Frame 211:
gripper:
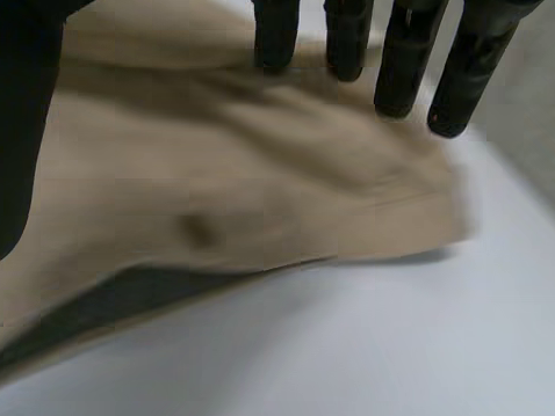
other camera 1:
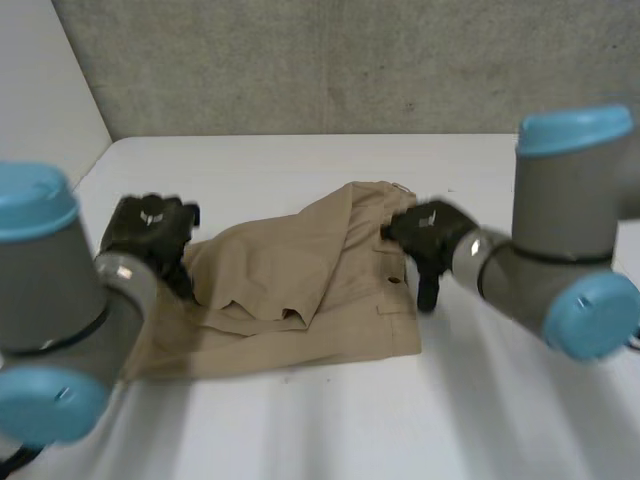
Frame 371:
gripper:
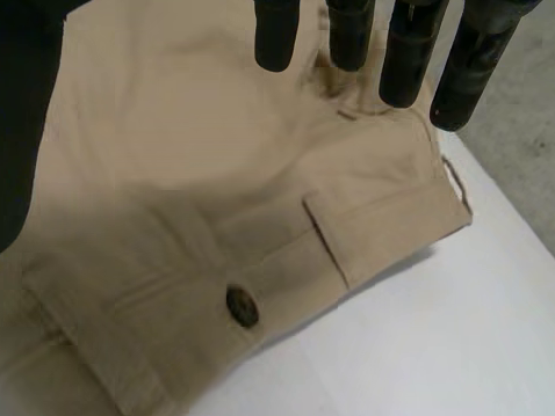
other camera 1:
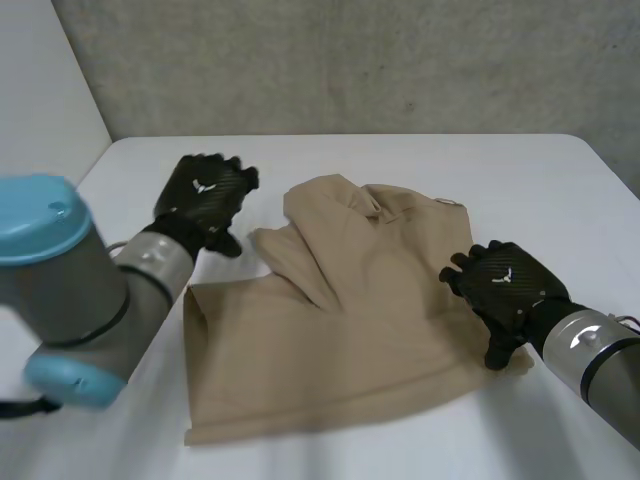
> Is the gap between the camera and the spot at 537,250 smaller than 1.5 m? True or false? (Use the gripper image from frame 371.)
True.
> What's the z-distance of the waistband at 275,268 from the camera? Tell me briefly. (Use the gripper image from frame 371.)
Somewhere near 0.25 m.
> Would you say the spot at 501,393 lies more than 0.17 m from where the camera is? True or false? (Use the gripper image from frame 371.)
True.
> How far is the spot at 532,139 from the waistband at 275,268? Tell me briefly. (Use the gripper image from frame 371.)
It's about 0.55 m.
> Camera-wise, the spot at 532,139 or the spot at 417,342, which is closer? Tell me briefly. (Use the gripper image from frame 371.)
The spot at 417,342 is nearer the lens.
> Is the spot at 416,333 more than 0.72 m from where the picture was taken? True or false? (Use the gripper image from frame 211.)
False.
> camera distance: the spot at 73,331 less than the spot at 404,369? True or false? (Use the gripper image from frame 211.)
True.
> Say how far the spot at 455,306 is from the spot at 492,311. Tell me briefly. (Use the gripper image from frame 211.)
Just about 0.04 m.
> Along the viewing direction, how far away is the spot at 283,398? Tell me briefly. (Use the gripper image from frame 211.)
The camera is 0.21 m from the spot at 283,398.
